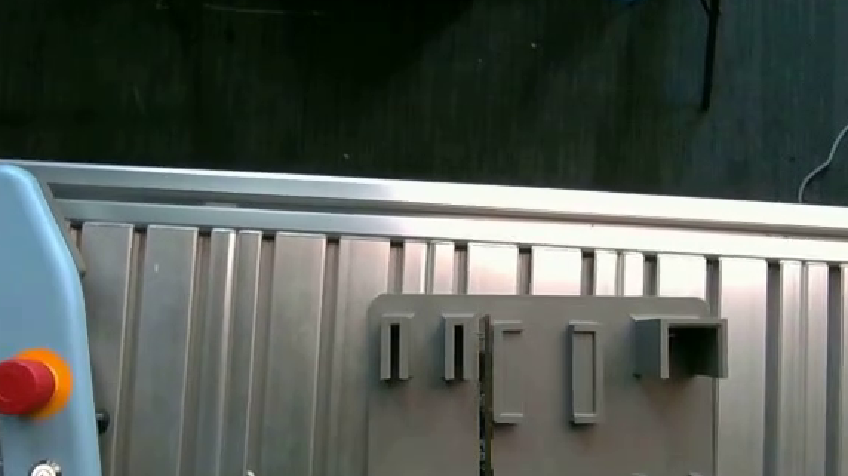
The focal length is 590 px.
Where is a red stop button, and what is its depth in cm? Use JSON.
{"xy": [20, 384], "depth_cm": 29.2}
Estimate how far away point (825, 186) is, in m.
1.219
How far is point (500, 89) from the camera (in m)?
1.196
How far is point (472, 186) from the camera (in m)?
0.365
